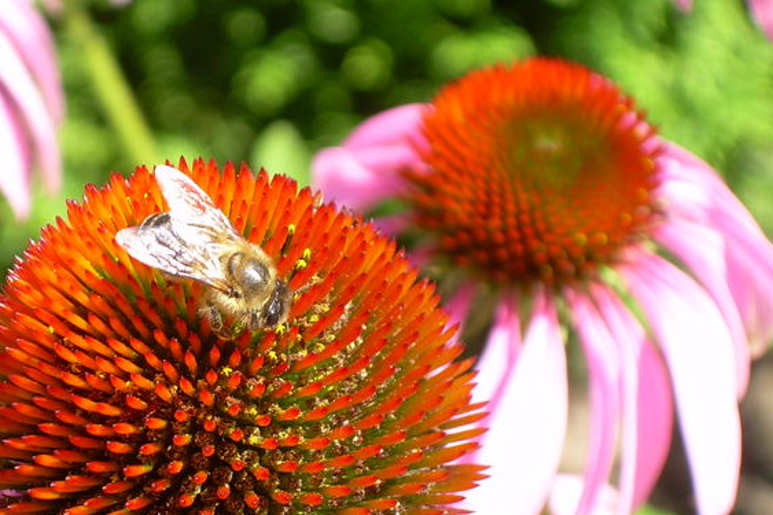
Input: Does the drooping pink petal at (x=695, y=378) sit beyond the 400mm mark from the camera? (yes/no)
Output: No.
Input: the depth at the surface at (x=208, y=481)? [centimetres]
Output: Around 15.3cm.
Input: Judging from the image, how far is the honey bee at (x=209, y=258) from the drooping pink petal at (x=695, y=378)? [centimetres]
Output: ~6.1cm
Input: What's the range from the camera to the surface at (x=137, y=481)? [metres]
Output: About 0.152m from the camera.
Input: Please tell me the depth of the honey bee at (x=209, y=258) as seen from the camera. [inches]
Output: 5.9in, roughly.
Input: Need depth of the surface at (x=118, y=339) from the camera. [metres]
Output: 0.155m, roughly.
